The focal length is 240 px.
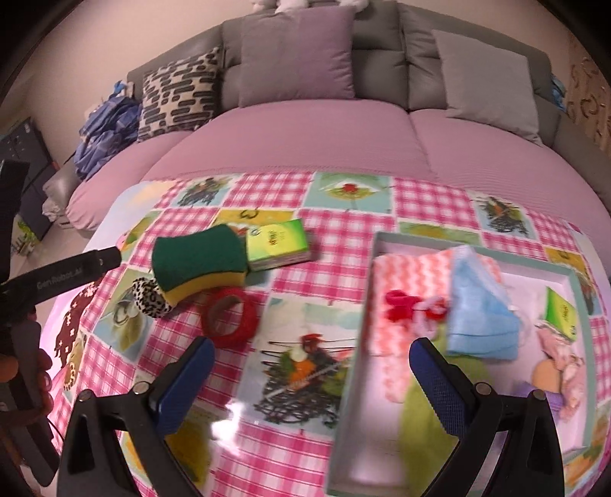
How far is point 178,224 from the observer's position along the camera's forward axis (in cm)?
31.7

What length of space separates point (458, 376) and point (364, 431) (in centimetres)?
11.4

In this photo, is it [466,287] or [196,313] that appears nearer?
[466,287]

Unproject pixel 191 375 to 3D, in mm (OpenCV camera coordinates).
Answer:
(-48, 43, 80)

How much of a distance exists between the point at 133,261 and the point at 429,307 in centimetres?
38.1

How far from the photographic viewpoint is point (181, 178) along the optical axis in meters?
0.444

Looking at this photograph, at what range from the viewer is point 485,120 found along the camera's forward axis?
0.471 metres

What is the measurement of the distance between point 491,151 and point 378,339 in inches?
22.09

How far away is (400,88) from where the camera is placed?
619 mm

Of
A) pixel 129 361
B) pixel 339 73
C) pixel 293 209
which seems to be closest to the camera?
pixel 129 361

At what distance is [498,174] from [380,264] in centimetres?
40.8

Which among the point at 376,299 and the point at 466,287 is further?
the point at 376,299

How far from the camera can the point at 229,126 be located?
597mm

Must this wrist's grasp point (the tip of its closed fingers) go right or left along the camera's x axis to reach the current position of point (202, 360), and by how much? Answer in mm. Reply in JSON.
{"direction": "left", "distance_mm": 49}

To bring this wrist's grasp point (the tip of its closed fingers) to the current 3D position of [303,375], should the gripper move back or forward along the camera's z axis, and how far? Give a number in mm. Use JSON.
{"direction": "forward", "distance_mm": 53}

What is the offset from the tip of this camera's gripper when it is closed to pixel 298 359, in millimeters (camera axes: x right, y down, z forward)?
(-11, 40, 62)

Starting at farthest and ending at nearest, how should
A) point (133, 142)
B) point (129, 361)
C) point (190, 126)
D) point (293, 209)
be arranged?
point (133, 142), point (190, 126), point (293, 209), point (129, 361)

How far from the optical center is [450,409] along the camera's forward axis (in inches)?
2.50

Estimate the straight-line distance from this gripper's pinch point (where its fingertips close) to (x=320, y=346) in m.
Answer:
0.073

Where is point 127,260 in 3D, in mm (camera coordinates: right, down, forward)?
(-287, -14, 288)

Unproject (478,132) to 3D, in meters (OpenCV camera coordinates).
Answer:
(0.478, -0.388, 0.452)

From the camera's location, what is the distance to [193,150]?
53.1cm

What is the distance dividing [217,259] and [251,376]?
0.116m

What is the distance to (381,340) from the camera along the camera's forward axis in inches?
7.03

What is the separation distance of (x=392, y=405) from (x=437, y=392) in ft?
0.330

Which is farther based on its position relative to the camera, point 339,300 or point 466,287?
point 339,300

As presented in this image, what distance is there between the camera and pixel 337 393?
0.170 metres
